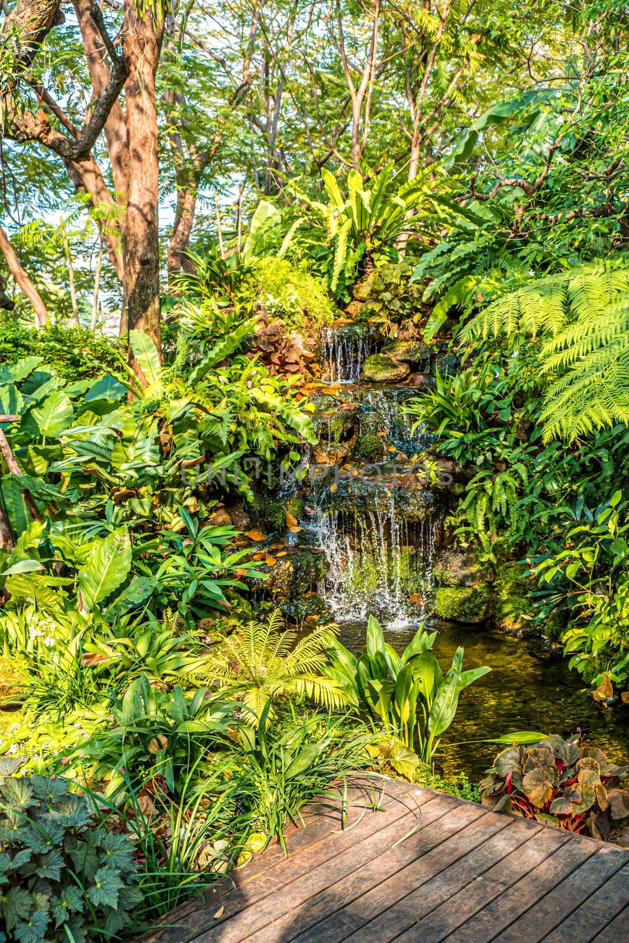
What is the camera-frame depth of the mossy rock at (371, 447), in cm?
682.0
